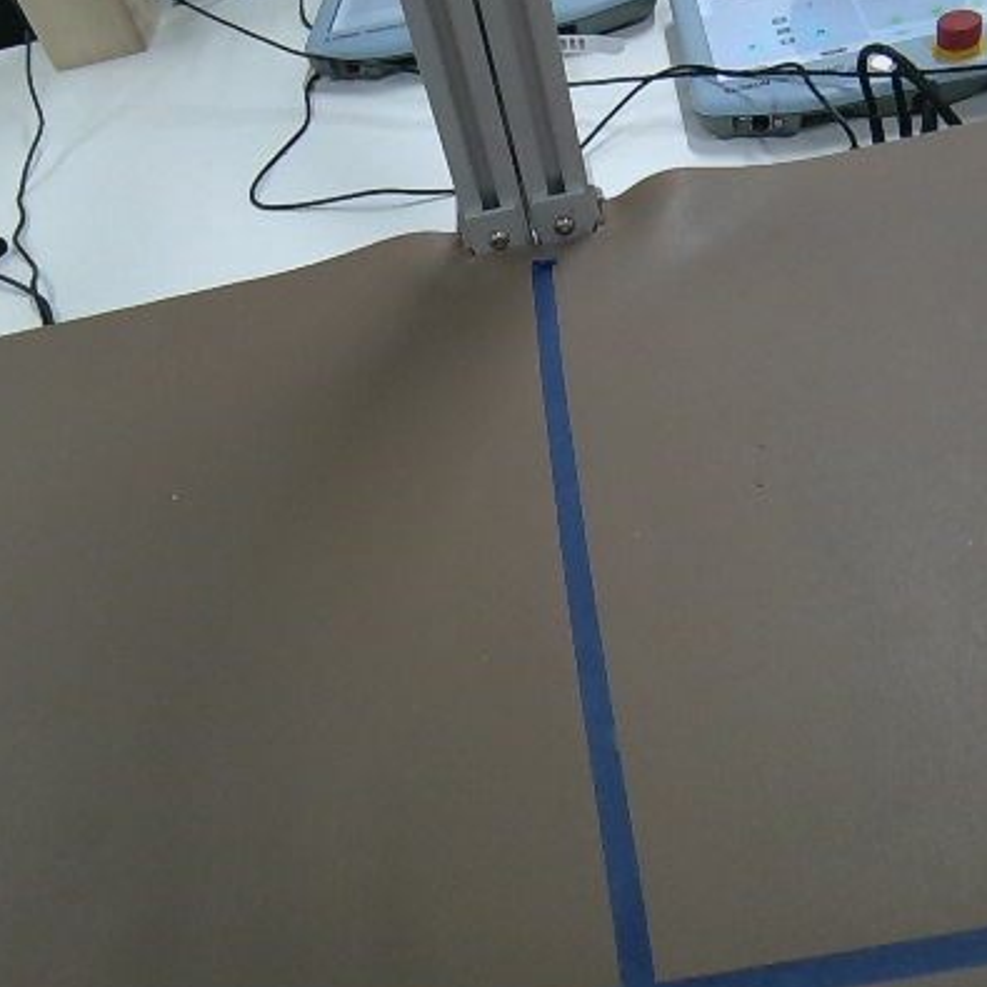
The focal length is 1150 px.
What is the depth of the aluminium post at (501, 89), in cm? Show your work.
Real span ≈ 6.1 cm
Endpoints: (432, 107), (565, 74)
Span in the image = √((565 - 432)² + (107 - 74)²) = 137 px
Distance from the camera = focal length · real span / span in the image = 1150 · 6.1 / 137 = 51.2 cm
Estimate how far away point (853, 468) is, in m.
0.437
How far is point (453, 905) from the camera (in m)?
0.353
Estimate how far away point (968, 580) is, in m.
0.393
